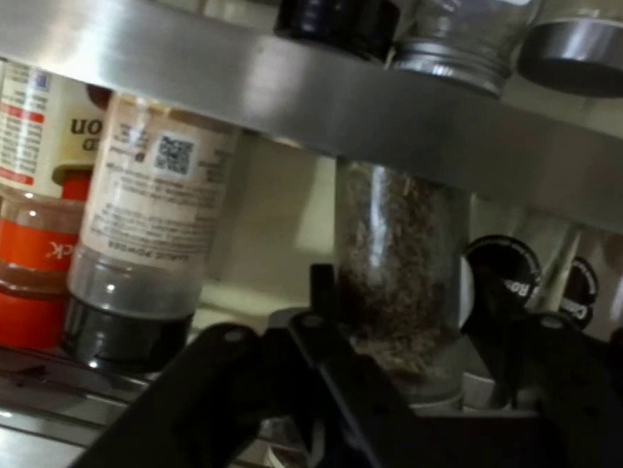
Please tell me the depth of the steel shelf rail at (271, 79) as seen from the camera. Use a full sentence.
The steel shelf rail at (271, 79) lies at roughly 13.7 centimeters from the camera.
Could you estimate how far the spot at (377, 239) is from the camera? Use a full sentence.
Seen from the camera, the spot at (377, 239) lies at a depth of 15.1 centimeters.
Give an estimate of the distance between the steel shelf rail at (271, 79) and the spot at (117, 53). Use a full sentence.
The distance separating the steel shelf rail at (271, 79) and the spot at (117, 53) is roughly 4.1 centimeters.
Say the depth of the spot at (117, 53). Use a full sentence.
The camera sees the spot at (117, 53) at a depth of 13.5 centimeters.
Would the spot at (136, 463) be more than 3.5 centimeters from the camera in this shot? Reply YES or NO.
YES
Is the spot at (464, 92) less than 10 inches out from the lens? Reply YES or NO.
YES
